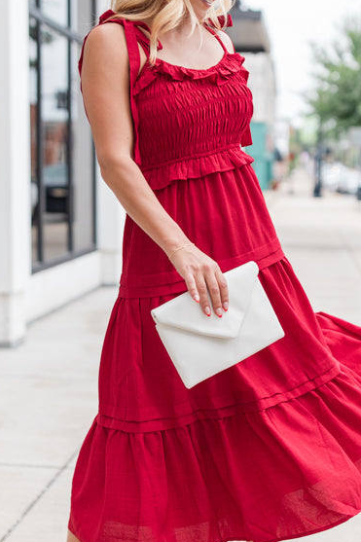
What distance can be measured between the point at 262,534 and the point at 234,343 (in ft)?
1.65

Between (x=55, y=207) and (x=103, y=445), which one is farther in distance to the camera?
(x=55, y=207)

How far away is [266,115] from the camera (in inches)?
2146

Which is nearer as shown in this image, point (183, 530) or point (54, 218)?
point (183, 530)

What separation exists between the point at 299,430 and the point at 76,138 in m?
8.51

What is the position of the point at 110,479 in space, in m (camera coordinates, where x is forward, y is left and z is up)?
(2.29, 0.18, -0.52)

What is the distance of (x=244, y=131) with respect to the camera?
2.55 m

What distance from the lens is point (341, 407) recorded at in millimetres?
2412

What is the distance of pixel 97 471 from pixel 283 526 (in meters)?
0.50

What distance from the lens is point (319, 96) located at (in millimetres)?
39267

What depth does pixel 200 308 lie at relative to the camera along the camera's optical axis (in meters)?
2.16

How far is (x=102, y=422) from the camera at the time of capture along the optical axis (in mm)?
2364

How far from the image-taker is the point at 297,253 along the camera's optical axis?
14571 mm

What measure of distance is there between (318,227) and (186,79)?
20448mm

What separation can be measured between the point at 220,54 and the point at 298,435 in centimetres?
103

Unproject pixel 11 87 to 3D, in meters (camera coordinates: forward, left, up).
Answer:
(6.43, 1.20, 1.30)

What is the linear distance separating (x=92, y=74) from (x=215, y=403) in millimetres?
881

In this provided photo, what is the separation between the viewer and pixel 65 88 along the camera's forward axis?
9721 mm

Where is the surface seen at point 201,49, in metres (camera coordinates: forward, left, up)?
(2.42, -0.06, 0.59)

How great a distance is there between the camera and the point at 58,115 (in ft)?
31.6
